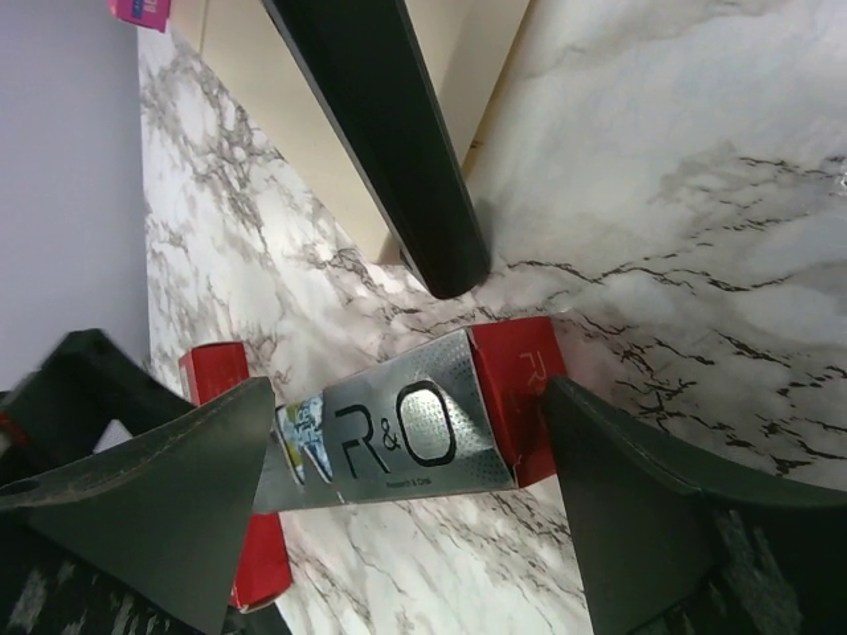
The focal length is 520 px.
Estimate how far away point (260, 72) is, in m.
0.260
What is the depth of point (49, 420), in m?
0.241
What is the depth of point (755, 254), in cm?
12.2
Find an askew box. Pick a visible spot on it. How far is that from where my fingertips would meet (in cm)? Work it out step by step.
Where the fingertips would meet: at (405, 389), depth ≈ 14.9 cm
Askew box: at (442, 420), depth ≈ 15.1 cm
Ahead = object depth − fingertip depth = 15.1 − 14.9 = 0.2 cm
Right of the fingertips ≈ 1.1 cm
Down from the fingertips ≈ 0.9 cm
Straight-line distance = √(ahead² + right² + down²) = √(0.2² + 1.1² + 0.9²) = 1.4 cm
